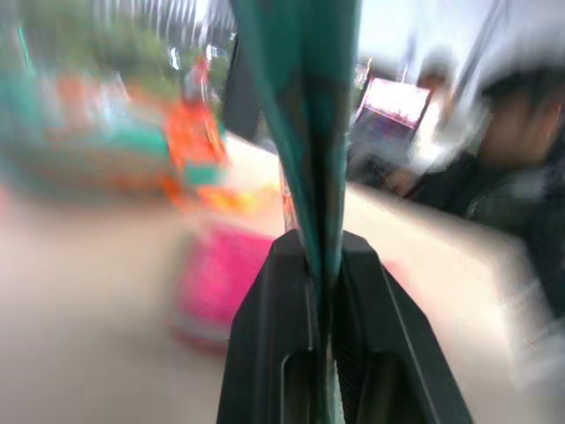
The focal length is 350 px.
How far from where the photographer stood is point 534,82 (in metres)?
0.831

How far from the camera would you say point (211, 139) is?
0.359m

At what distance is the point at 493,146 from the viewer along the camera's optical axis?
88.9cm

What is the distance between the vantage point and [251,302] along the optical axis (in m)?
0.062

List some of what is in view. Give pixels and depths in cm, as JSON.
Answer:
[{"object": "seated person", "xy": [503, 176], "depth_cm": 87.5}]

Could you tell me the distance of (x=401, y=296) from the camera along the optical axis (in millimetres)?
64

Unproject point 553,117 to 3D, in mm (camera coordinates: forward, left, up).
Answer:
(801, -640, 228)

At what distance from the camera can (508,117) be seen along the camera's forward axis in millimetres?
861

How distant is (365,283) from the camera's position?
0.066 meters

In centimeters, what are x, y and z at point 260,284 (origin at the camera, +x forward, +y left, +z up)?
(6.4, 0.4, -1.3)

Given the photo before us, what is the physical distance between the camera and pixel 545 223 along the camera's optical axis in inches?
30.80

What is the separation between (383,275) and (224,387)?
3.5cm
